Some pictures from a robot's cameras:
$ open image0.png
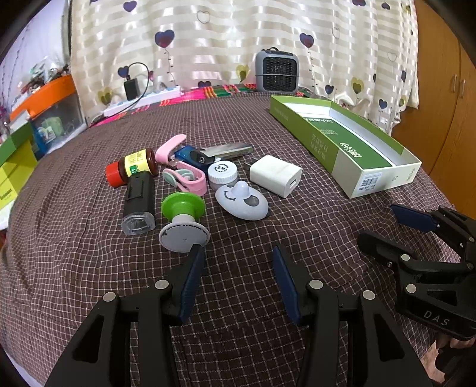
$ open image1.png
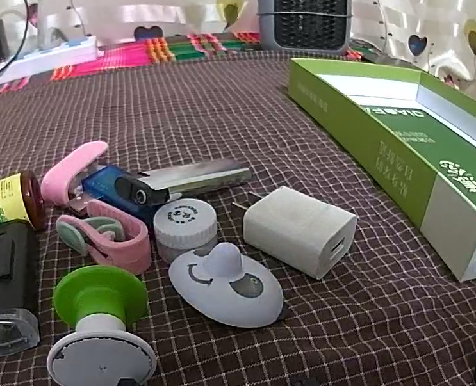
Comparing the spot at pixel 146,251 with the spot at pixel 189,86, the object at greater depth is the spot at pixel 189,86.
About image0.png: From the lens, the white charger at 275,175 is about one hundred fifty-two millimetres away.
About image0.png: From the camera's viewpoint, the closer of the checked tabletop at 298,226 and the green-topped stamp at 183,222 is the green-topped stamp.
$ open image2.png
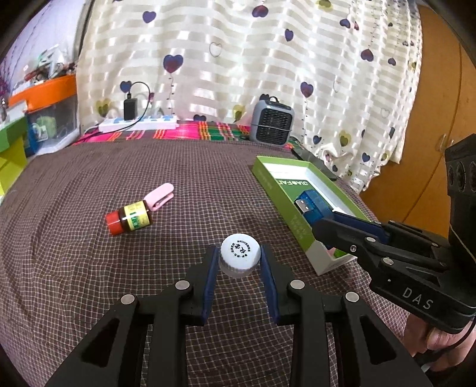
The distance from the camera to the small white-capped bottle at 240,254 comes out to one hundred twelve millimetres.
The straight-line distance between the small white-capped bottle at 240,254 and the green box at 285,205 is one hundred sixty-six millimetres.
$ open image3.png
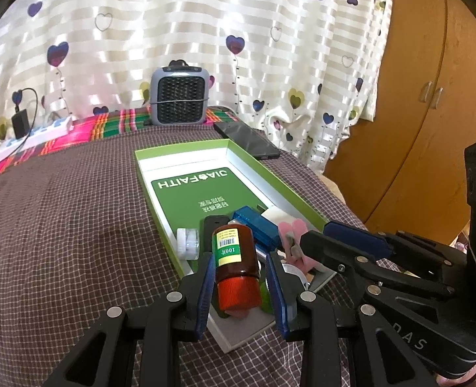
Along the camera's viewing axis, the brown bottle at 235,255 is one hundred twenty millimetres out.
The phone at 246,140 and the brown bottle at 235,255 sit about two hundred eighty-five millimetres from each other.
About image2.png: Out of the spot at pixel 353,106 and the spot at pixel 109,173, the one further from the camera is the spot at pixel 353,106.
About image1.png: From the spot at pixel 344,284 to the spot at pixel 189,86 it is two hundred sixty-one millimetres.
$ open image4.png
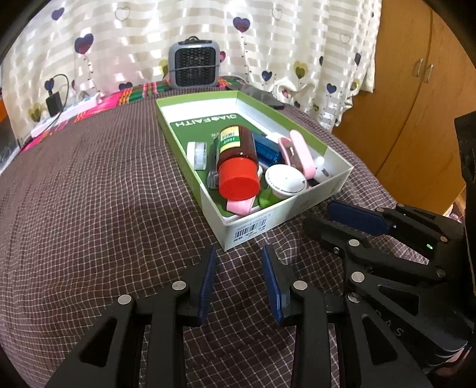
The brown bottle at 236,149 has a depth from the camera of one hundred eighteen millimetres.
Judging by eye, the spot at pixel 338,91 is six hundred three millimetres from the camera.
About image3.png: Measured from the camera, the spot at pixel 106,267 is one hundred forty-two millimetres away.
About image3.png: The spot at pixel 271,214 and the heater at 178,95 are two hundred eighty-eight millimetres apart.
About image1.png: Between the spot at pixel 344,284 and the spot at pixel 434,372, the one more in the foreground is the spot at pixel 434,372.
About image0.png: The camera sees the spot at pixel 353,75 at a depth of four hundred ninety-nine millimetres.
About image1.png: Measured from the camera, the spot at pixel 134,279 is one hundred twenty-two millimetres away.
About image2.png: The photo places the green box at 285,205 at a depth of two hundred sixty millimetres.
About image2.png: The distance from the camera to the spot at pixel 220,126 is five hundred sixty-six millimetres.
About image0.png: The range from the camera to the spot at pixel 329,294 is sixty-five millimetres.
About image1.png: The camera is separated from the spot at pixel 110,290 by one hundred eighteen millimetres.
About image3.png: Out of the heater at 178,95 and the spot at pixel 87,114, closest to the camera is the heater at 178,95.
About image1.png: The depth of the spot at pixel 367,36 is six hundred forty-two millimetres.
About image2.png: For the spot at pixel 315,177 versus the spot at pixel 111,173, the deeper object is the spot at pixel 315,177.
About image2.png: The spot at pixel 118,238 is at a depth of one hundred eighty-two millimetres.
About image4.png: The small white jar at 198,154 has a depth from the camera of one hundred fifty-nine millimetres.
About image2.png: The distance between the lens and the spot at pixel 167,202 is two hundred forty-six millimetres.
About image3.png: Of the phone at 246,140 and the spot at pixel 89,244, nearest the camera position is the spot at pixel 89,244.
